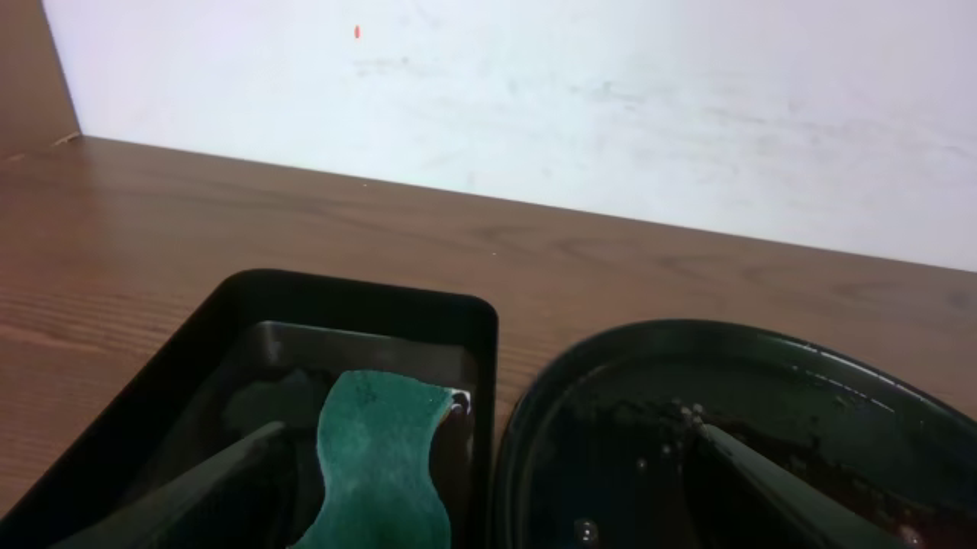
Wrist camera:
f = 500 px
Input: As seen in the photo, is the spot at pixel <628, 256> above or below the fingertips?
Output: above
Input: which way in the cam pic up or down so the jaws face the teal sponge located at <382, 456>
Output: down
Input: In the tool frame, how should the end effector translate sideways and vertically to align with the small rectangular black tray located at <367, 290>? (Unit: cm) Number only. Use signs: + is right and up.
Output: [-9.0, -9.1]
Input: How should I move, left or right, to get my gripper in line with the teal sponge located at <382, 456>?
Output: left
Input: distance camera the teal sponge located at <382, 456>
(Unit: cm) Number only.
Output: 24.4
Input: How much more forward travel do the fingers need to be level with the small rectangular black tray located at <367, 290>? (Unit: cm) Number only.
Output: 23.7
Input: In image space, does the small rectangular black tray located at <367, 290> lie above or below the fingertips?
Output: above
